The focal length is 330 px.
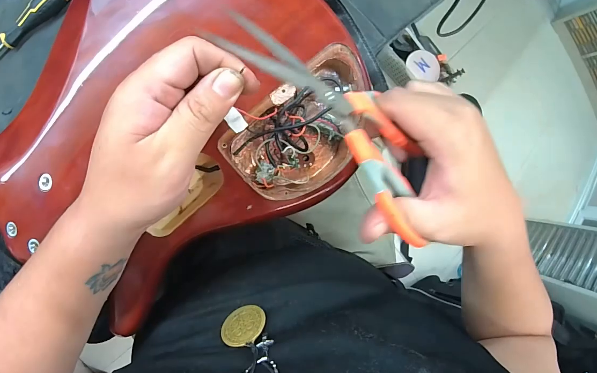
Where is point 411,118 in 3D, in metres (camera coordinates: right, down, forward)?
(0.076, -0.045, 0.206)

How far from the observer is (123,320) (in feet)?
0.826

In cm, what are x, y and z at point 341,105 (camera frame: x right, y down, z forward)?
(2.7, -4.9, 19.5)

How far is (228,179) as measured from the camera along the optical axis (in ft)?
0.853

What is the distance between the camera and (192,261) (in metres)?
0.357

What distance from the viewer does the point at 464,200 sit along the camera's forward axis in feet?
0.665

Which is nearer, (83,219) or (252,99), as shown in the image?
(83,219)

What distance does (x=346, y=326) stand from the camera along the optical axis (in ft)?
0.787

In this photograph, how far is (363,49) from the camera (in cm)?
31.7

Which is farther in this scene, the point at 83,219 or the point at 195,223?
the point at 195,223

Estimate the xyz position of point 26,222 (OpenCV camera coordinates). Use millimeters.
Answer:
(-243, 26, 222)

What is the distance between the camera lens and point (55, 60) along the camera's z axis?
225 millimetres

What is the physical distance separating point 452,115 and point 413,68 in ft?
3.303

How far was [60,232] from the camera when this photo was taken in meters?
0.172

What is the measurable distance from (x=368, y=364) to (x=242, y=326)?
117 millimetres

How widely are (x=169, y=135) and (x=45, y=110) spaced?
16.9 centimetres

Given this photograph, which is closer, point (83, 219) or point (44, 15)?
point (83, 219)

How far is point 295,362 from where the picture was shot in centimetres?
22.3

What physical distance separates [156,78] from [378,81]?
0.243m

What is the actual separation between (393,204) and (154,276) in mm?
201

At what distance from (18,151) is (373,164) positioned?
29.6cm
